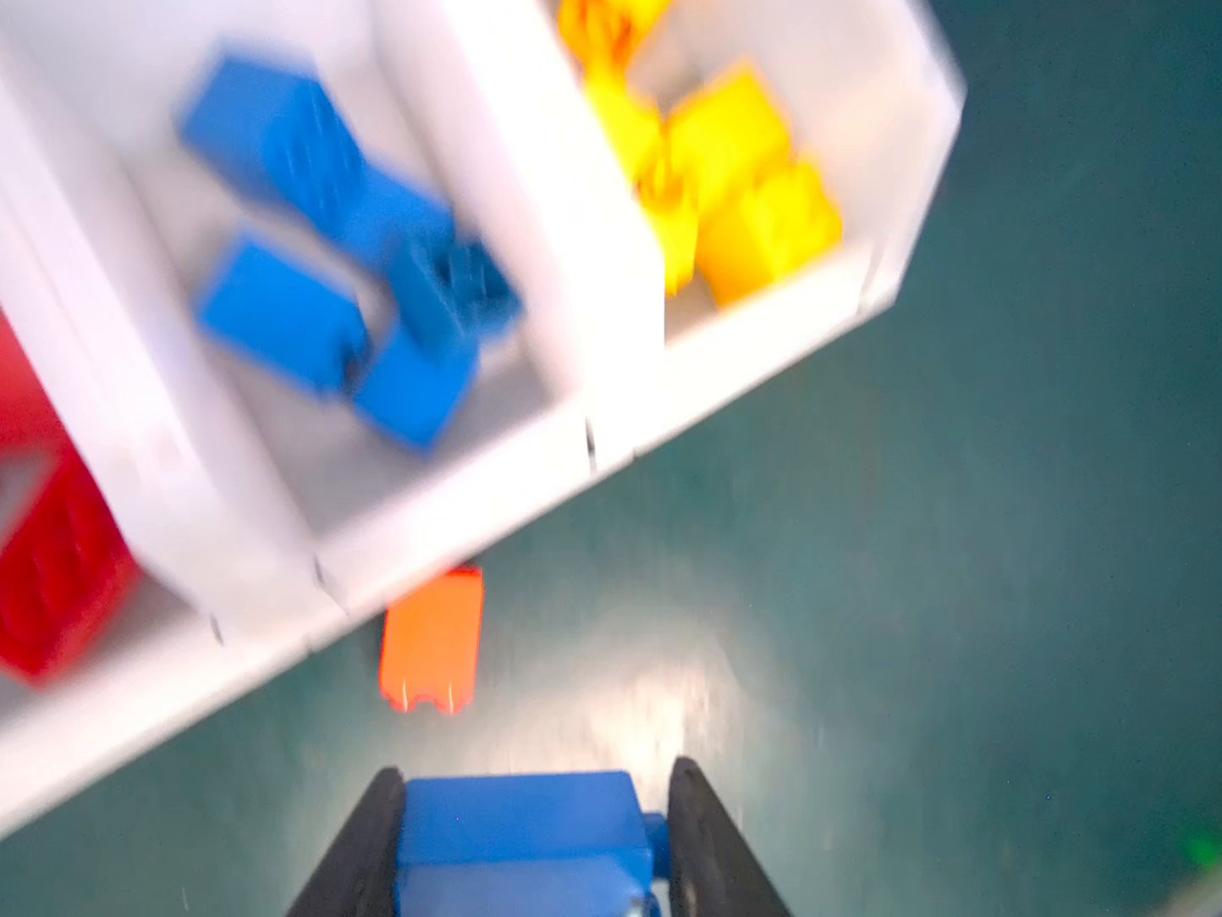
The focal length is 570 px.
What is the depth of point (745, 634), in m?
0.23
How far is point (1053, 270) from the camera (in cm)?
26.5
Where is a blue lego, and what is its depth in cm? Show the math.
Location: (279, 315)
Edge pixels: (258, 361), (313, 276)
Size in the image = sqrt((313 - 258)^2 + (361 - 276)^2) = 101 px
Physical size ≈ 3.0 cm
Distance = focal length * physical size / size in the image = 570 * 3.0 / 101 = 16.9 cm
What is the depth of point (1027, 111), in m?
0.27
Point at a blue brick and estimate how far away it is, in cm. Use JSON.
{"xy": [262, 124], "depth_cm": 16.4}
